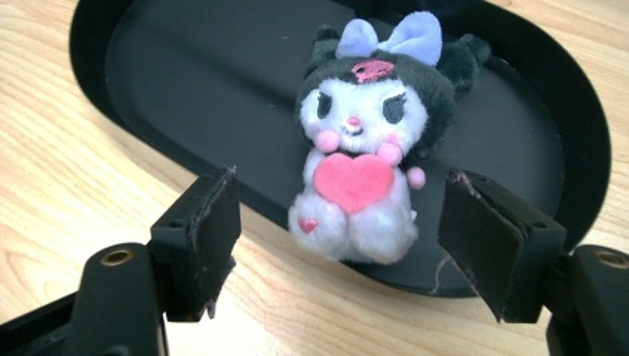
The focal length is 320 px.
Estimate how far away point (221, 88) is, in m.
0.20
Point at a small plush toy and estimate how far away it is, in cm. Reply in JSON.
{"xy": [380, 91], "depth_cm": 13.7}
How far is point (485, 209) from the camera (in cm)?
8.0
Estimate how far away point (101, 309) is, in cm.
5.2
